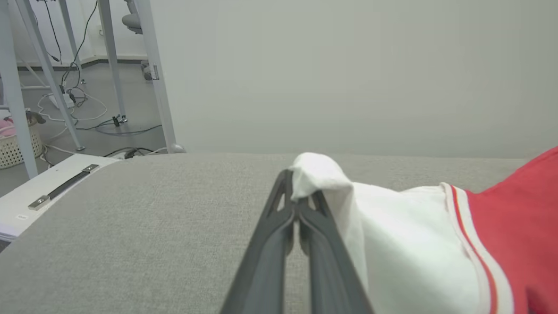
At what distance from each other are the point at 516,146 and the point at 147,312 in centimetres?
90.7

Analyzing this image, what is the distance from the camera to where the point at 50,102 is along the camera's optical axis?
1.75m

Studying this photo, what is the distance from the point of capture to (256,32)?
1.893ft

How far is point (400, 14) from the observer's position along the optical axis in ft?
1.76

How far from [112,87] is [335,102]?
2.15 m

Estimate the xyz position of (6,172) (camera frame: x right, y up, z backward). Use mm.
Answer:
(-1155, -66, -1070)

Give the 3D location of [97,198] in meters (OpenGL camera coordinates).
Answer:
(-0.253, -0.057, -0.361)

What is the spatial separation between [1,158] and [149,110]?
78.7cm

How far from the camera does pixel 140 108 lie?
1748mm

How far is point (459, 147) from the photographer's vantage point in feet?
2.24

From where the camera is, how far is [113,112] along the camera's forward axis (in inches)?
65.59

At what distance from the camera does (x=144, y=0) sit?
563 mm

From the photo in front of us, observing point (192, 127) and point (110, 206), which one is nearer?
point (110, 206)

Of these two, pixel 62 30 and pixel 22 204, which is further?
pixel 62 30

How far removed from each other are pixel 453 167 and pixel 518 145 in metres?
0.43

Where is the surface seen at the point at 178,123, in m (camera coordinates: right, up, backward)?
(-0.272, 0.091, -0.713)

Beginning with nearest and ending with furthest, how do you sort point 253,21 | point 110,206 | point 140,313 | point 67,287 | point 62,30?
point 140,313, point 67,287, point 110,206, point 253,21, point 62,30

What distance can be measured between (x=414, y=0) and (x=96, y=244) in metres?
0.68

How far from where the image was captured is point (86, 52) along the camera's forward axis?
100.89 inches

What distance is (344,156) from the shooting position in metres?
0.46

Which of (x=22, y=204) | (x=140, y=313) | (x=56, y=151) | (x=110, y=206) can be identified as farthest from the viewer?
(x=56, y=151)

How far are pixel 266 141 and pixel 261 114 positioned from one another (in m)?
0.08
